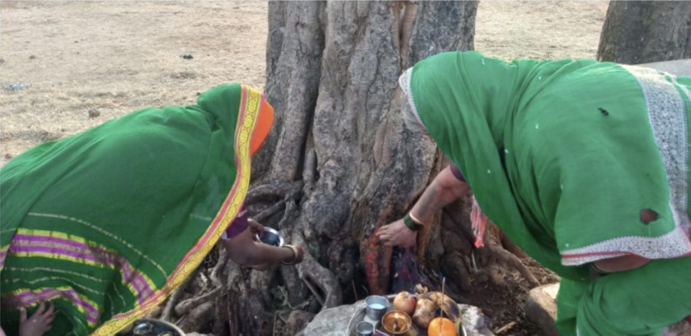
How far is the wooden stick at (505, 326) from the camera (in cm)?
340.8
